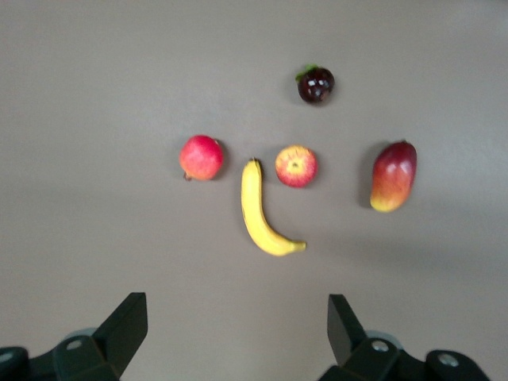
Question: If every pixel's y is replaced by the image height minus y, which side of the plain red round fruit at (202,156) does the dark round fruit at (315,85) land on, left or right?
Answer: right

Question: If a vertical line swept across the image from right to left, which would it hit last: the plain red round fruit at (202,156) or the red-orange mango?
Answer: the plain red round fruit

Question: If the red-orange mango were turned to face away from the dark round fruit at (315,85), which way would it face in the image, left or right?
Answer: right

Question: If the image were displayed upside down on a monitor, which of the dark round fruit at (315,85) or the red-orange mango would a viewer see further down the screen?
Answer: the dark round fruit

